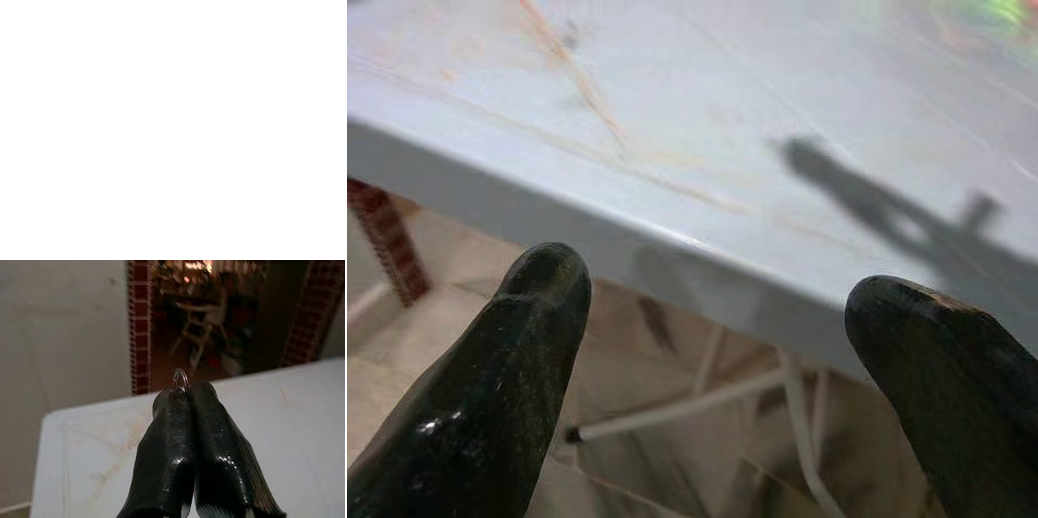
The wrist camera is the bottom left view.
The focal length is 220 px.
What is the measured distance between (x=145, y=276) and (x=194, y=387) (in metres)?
0.619

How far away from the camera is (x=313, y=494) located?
230 mm

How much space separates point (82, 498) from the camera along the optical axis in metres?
0.216

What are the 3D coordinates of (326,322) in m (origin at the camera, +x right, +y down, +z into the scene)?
(0.669, -0.279, 0.936)

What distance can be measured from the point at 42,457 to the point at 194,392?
0.255 meters

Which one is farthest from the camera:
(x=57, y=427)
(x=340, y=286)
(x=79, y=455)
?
(x=340, y=286)

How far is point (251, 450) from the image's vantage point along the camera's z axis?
63 millimetres

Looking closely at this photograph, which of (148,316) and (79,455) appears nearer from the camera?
(79,455)

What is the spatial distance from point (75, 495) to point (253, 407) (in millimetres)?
297

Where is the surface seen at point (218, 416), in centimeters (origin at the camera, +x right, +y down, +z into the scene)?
(1.5, 0.9, 6.9)

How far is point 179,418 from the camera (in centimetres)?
6.8

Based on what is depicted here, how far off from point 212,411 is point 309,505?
8.78 inches

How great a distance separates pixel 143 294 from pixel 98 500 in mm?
574

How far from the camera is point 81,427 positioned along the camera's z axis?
0.313 metres

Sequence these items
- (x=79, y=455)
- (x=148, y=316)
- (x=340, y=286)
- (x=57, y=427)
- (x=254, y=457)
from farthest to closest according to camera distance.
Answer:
(x=340, y=286) > (x=148, y=316) > (x=57, y=427) > (x=79, y=455) > (x=254, y=457)

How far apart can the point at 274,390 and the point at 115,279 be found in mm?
518

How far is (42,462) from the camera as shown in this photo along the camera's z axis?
0.254m

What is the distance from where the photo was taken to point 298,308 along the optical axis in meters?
1.083

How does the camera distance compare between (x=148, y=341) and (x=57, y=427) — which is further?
(x=148, y=341)

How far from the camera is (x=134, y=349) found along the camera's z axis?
2.367 feet

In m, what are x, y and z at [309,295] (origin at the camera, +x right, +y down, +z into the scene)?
(0.635, -0.420, 0.993)

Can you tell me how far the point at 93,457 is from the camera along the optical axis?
26.4 centimetres

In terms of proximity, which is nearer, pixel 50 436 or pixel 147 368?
pixel 50 436
